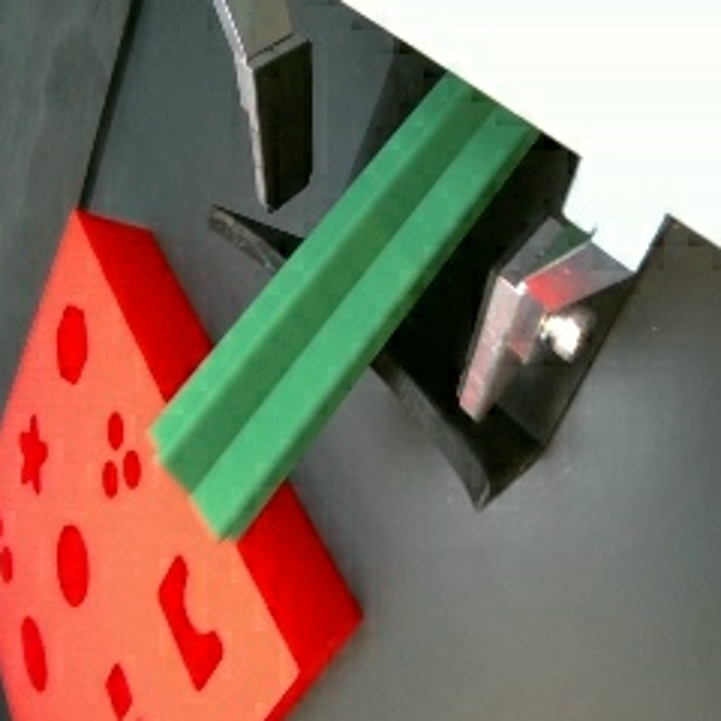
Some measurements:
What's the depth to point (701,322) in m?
approximately 0.157 m

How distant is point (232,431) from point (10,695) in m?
approximately 0.310 m

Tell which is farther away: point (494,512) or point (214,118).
point (214,118)

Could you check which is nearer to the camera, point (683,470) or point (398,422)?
point (683,470)

